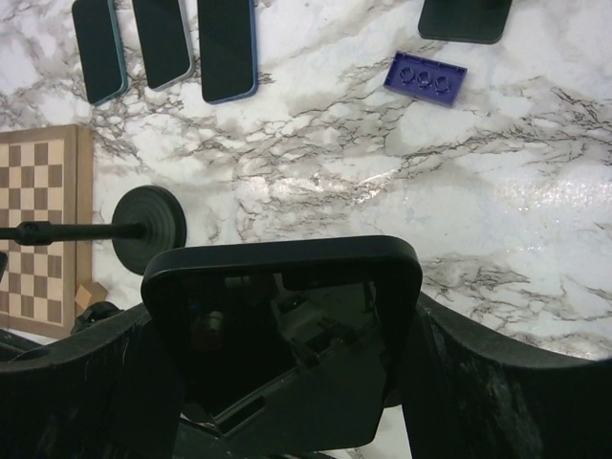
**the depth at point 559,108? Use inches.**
11.6 in

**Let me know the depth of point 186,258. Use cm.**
9.1 cm

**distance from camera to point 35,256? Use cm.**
52.3 cm

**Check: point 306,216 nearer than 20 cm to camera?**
nope

